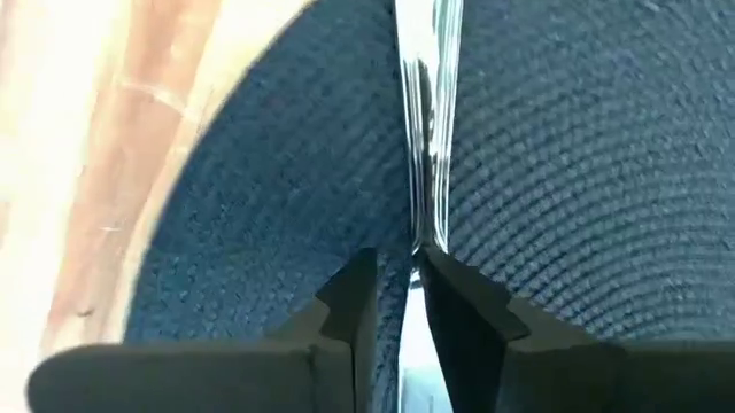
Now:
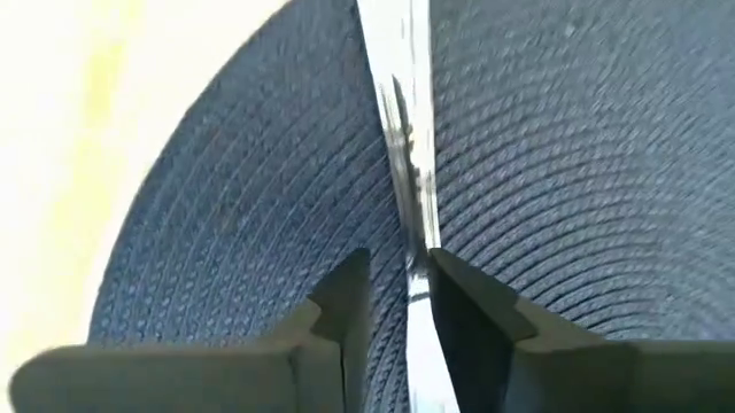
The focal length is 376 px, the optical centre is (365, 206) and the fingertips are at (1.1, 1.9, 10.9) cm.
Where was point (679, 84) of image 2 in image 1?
out of view
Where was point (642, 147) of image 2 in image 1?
[718, 138]
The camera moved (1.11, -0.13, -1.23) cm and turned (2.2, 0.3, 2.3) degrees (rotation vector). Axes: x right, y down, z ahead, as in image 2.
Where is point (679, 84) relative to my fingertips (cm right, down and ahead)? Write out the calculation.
Same point in image 1: out of view, so can't triangulate
Depth by eye: about 12.4 cm
Right of the camera: about 10.5 cm
Down from the camera: about -4.1 cm
Offset = (right, down, depth) - fingertips = (10.5, -4.1, 12.4) - (1.1, 1.9, 10.9) = (9.4, -6.0, 1.5) cm
Between the fingers? no
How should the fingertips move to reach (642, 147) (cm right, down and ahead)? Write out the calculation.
Same point in image 1: (718, 138)
Lens distortion: small
Corrected for the turn = (718, 138) rotated by (-2.2, -0.3, -2.3) degrees = (709, 139)
Shift in x = 709 - 642 = 67 px
Pixels from centre = 709 - 365 = 344 px
Depth = (focal length * move right - pixels from centre * move ahead) / shift = (376 * 1.11 - 344 * (-1.23)) / 67 = (417.36 - (-423.12)) / 67 = 840.48 / 67 = 12.5 cm
Right of the camera: about 9.4 cm
Down from the camera: about -2.0 cm
Offset = (right, down, depth) - fingertips = (9.4, -2.0, 12.5) - (1.1, 1.9, 10.9) = (8.3, -3.9, 1.6) cm
Between the fingers? no
